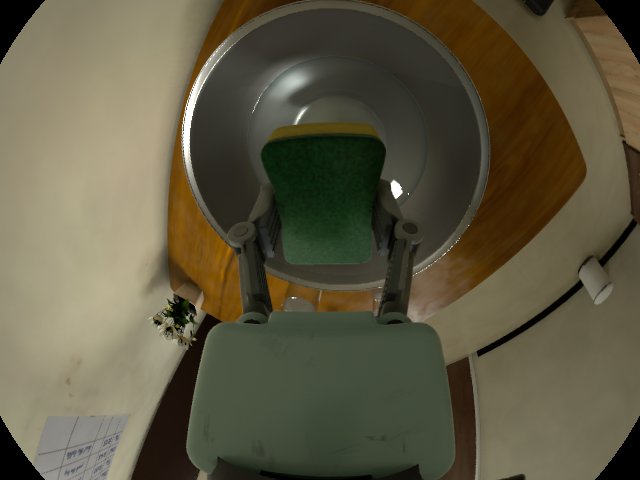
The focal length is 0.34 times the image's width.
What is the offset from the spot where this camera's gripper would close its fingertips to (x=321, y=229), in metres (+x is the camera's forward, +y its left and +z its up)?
(0.004, 0.003, -0.015)

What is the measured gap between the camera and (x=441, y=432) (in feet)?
0.10

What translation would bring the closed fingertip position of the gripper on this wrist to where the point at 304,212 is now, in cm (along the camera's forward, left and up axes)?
(-0.6, 1.3, -0.5)

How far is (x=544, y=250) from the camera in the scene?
97.4 centimetres

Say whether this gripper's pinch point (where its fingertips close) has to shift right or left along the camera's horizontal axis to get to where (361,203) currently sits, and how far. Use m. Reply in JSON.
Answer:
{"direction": "right", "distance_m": 0.020}

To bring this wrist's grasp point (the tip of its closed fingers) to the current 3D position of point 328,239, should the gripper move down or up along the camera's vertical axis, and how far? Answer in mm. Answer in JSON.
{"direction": "down", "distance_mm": 21}

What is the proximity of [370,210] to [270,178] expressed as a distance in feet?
0.19

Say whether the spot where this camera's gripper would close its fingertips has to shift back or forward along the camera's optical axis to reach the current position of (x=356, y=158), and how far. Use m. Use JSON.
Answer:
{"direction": "back", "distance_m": 0.032}

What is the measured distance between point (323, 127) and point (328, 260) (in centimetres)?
9.2

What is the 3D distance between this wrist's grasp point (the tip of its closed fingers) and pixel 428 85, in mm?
140

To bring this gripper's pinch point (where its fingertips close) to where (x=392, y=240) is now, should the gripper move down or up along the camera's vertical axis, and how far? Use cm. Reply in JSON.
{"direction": "down", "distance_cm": 2.2}

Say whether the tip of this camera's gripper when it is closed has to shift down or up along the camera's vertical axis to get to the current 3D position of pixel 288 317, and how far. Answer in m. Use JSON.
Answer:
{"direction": "down", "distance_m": 0.045}

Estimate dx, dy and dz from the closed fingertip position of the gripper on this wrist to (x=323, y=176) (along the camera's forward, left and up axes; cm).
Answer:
(-2.3, 0.2, 1.2)

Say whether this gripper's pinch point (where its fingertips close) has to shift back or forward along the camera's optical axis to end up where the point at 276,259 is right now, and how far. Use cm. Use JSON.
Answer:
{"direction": "forward", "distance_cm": 10.9}

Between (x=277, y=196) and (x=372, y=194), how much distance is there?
53 millimetres

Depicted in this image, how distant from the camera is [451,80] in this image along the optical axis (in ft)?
0.34

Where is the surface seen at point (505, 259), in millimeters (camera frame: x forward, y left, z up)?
(302, -340, -36)

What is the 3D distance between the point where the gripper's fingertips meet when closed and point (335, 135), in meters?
0.05

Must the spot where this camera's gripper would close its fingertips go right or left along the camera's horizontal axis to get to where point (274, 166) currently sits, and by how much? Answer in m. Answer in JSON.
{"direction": "left", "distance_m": 0.027}

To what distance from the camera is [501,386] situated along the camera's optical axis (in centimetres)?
130.9
